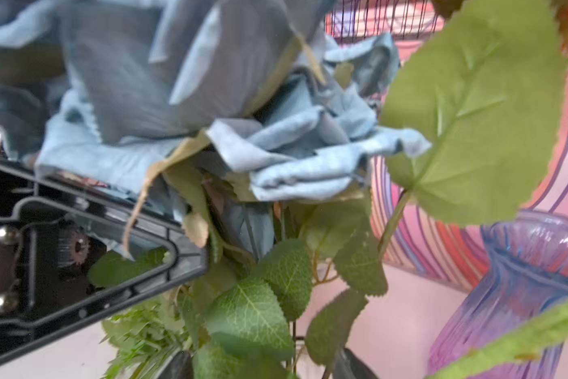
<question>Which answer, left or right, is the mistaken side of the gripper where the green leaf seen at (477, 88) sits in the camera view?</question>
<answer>Left</answer>
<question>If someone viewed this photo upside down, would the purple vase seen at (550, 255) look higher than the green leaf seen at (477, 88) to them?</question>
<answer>Yes</answer>
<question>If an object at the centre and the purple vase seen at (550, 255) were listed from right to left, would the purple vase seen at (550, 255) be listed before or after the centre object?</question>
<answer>Before</answer>
